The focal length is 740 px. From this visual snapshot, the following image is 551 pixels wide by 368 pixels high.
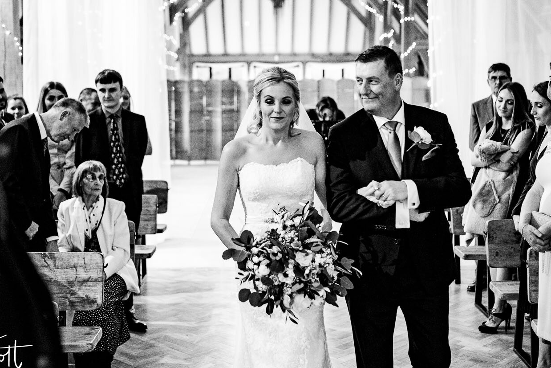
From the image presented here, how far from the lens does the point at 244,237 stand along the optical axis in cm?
317

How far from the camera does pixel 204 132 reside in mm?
23324

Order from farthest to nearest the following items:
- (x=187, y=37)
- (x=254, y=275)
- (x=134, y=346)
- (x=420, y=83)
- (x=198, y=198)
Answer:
(x=187, y=37), (x=420, y=83), (x=198, y=198), (x=134, y=346), (x=254, y=275)

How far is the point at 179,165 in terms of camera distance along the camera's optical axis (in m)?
22.5

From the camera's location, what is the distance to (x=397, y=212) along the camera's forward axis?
3014 millimetres

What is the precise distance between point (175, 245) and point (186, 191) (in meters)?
5.79

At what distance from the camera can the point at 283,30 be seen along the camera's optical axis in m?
29.1

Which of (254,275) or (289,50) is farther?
(289,50)

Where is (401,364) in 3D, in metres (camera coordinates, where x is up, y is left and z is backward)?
(-1.15, -0.81, -4.80)

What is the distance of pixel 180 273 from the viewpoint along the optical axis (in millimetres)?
7548

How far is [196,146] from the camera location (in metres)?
23.3

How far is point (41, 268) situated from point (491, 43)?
4860 millimetres

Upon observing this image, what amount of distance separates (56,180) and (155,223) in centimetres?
112

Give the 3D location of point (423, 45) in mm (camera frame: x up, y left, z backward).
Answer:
(4538, -4839, -24068)

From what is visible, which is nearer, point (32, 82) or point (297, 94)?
point (297, 94)

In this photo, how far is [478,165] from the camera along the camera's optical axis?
17.9ft

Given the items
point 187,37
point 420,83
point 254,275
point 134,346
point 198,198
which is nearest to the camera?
point 254,275

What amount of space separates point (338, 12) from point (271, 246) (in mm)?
26679

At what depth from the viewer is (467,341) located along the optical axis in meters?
5.23

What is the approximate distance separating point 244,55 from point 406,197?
2714cm

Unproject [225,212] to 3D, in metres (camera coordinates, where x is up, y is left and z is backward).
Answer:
(-0.13, 0.23, -3.47)

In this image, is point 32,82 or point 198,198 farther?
point 198,198

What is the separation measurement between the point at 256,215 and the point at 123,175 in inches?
107
